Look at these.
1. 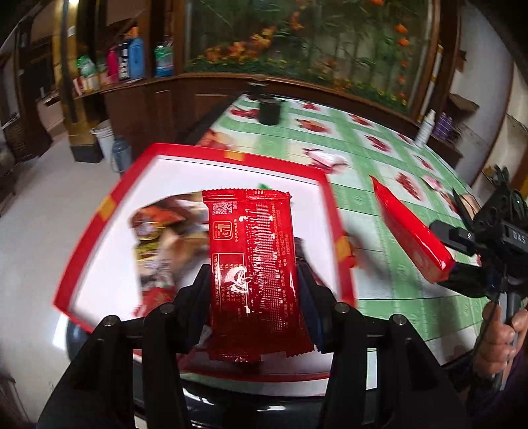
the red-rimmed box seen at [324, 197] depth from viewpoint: 265mm
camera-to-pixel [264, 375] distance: 121mm
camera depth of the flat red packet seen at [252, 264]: 120mm
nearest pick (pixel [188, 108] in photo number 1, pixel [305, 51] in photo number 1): pixel [305, 51] in photo number 1
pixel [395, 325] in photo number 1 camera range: 59mm
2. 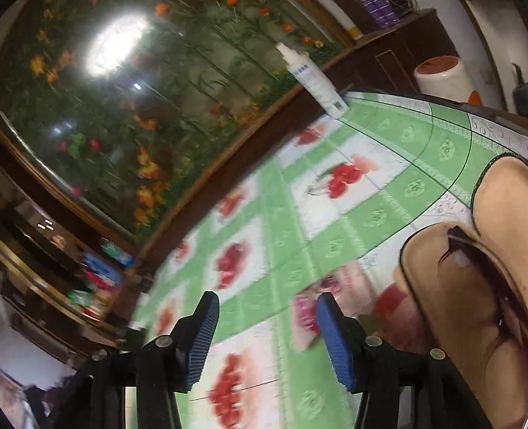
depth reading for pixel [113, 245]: 1347mm
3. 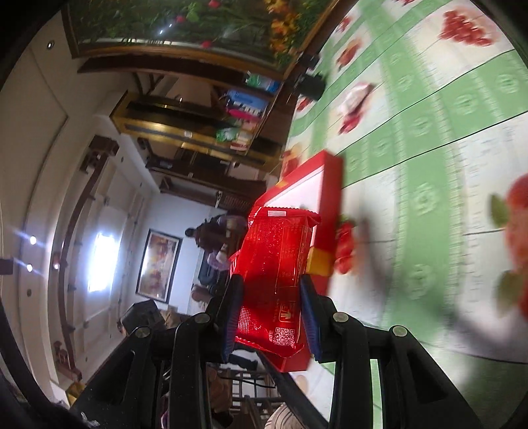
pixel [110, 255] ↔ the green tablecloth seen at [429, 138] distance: 4477mm
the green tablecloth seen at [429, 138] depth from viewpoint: 107mm
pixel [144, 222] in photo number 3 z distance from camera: 4415mm
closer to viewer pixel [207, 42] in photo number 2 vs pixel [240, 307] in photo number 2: pixel [240, 307] in photo number 2
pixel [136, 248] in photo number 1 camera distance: 148mm
